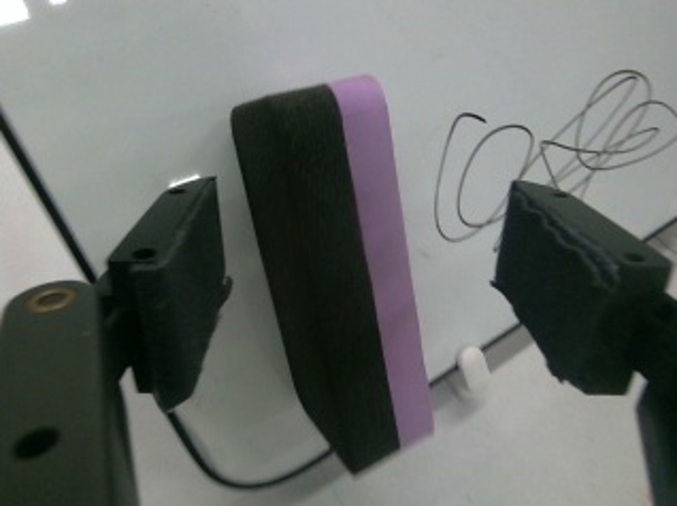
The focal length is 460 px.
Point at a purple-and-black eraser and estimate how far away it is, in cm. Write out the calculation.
Position in the image: (341, 277)
Edge pixels: (302, 90), (387, 454)
Apparent size = sqrt((387 - 302)^2 + (454 - 90)^2) = 374 px
Real size ≈ 10.9 cm
Distance = focal length * real size / apparent size = 460 * 10.9 / 374 = 13.4 cm
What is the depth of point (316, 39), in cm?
14.9
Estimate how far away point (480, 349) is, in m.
0.20
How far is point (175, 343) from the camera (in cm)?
8.0
